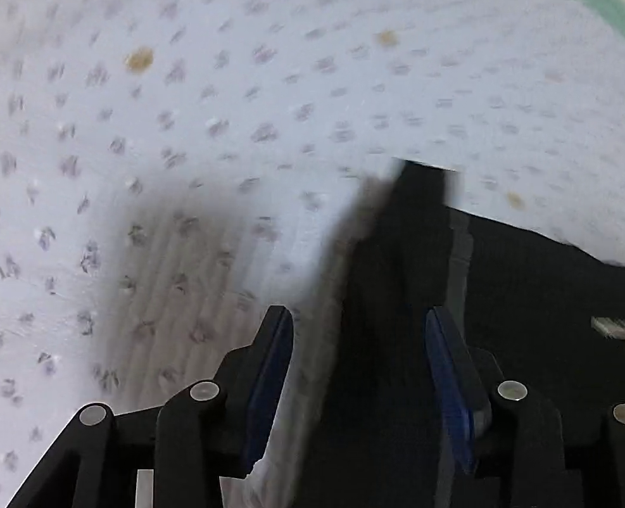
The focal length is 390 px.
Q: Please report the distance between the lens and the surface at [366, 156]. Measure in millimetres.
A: 285 mm
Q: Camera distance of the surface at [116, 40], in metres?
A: 0.251 m
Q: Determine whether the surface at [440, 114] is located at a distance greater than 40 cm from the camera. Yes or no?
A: no
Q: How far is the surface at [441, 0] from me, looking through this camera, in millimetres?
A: 344 mm
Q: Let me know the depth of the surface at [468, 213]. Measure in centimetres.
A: 29.1 cm
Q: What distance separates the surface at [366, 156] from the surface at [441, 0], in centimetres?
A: 23.0 cm
